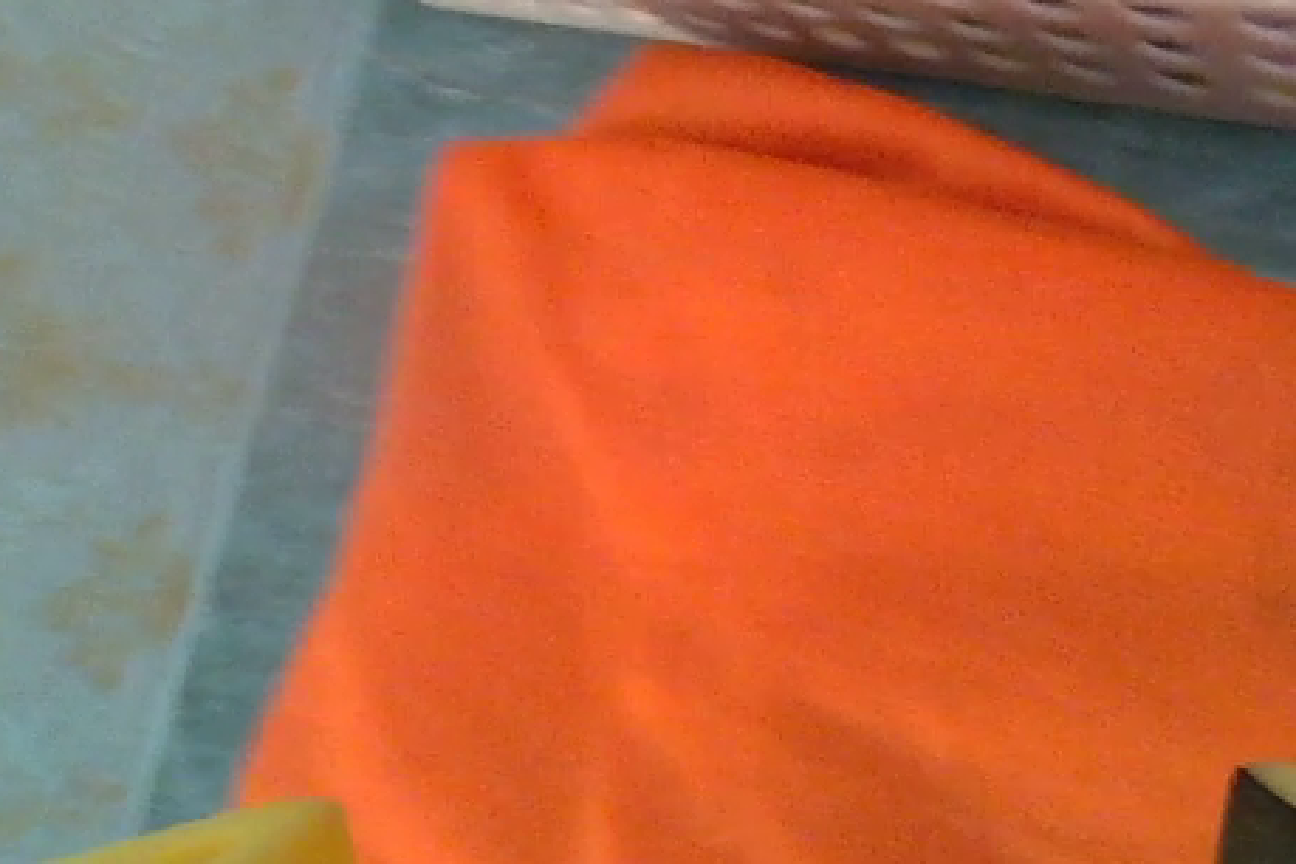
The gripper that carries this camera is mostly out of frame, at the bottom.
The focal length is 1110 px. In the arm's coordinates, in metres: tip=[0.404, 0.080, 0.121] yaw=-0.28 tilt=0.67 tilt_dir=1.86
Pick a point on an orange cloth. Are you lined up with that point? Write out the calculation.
Orange cloth: pixel (859, 526)
Going straight down, the gripper lands at: (949, 721)
Offset right in the picture ≈ -0.010 m
Offset up in the picture ≈ 0.025 m
Picture right, in the arm's axes = (cos(yaw), sin(yaw)) = (cos(-0.28), sin(-0.28)) = (0.961, -0.276)
Picture up, in the arm's axes = (-sin(yaw), cos(yaw)) = (0.276, 0.961)
Move = offset right · picture right + offset up · picture up = -0.010 · (0.961, -0.276) + 0.025 · (0.276, 0.961) = (-0.003, 0.027) m
Target = tip + move = (0.404, 0.080) + (-0.003, 0.027) = (0.401, 0.107) m
Length of the move = √((-0.003)² + 0.027²) = 0.027 m
Lined up (within 0.02 m)? 0.027 ≥ 0.02, so no
